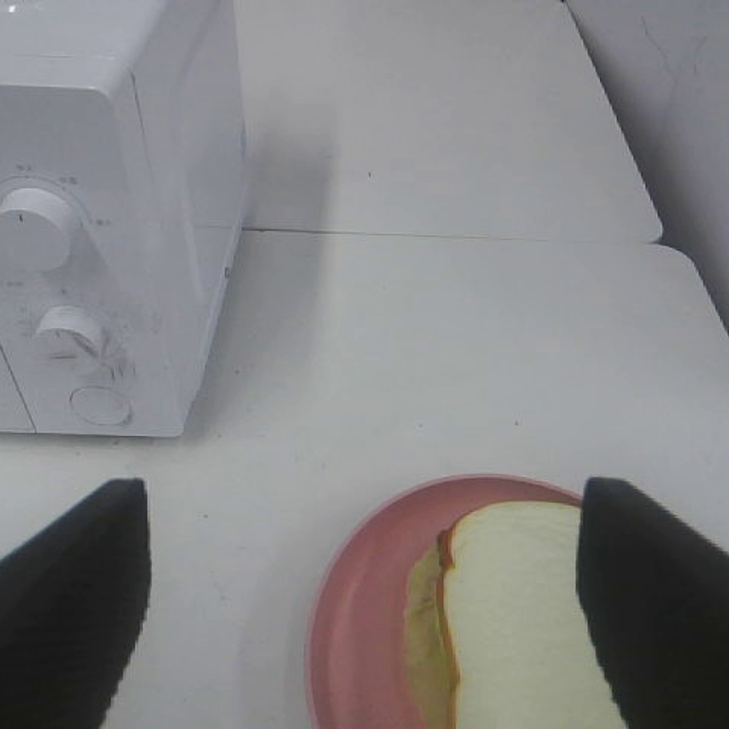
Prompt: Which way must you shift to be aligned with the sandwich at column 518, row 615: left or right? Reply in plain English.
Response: To bring the tool in line with the sandwich at column 518, row 615, nudge it right.

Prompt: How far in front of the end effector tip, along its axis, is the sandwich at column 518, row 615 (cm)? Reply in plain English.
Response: The along-axis distance from the fingertips to the sandwich at column 518, row 615 works out to 19.5 cm.

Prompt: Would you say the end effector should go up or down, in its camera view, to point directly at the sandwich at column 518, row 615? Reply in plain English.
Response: In my own camera frame, to point at the sandwich at column 518, row 615 I have to go down.

